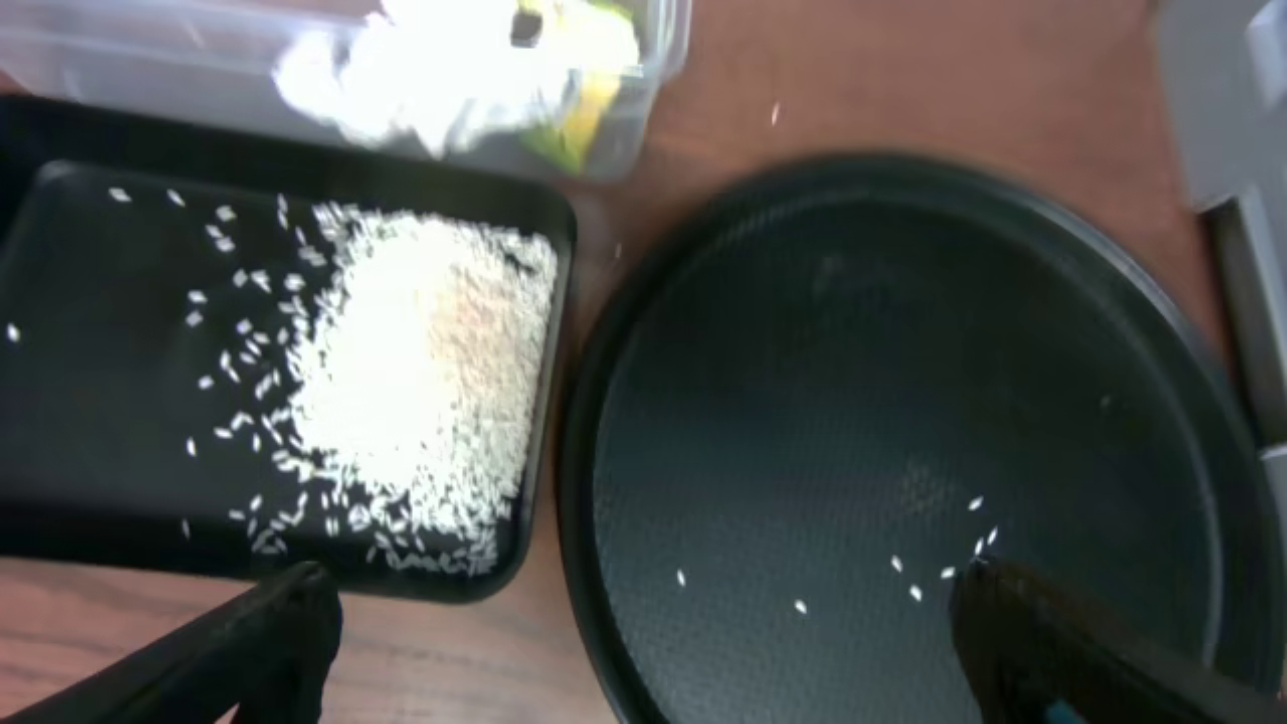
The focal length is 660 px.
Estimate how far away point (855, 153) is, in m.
0.36
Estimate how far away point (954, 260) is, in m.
0.36
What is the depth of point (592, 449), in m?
0.30
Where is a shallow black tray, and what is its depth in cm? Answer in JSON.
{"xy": [105, 260], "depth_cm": 30.2}
